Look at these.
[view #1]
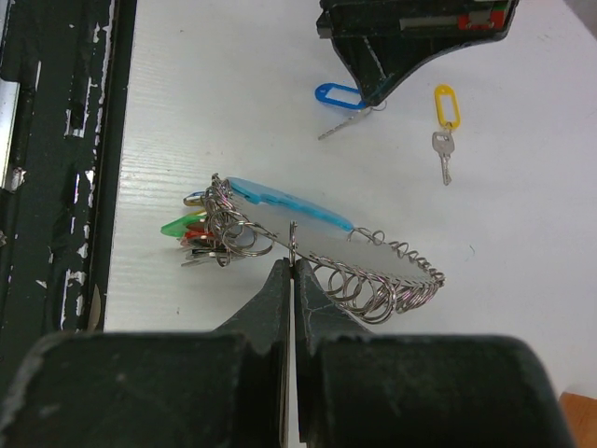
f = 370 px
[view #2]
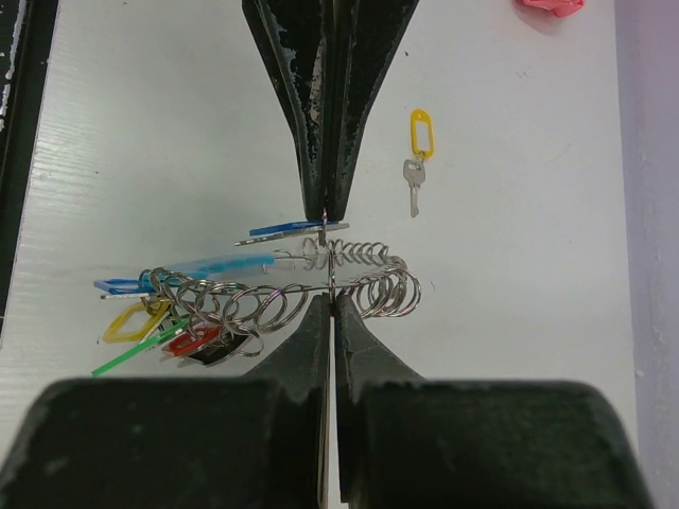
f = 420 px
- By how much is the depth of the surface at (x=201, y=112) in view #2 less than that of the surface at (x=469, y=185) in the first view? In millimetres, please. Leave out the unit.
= 75
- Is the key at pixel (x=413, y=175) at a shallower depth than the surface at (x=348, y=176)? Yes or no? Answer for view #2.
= no
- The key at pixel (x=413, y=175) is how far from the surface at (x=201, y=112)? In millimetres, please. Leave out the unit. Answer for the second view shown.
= 190
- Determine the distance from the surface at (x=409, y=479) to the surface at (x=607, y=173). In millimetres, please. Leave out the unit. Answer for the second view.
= 681
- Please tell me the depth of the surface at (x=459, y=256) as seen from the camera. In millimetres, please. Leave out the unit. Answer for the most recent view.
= 401
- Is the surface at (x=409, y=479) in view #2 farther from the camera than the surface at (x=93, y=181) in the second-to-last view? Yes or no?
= no
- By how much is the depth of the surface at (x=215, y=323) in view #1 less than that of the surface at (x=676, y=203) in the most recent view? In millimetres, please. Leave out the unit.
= 319
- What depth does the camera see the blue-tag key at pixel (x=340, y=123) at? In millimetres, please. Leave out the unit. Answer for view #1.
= 313
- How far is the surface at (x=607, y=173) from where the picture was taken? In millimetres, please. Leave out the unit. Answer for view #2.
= 582
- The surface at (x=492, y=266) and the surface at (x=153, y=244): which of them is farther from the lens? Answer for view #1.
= surface at (x=492, y=266)
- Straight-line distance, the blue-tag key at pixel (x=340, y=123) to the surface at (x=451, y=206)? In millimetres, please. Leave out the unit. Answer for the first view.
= 132
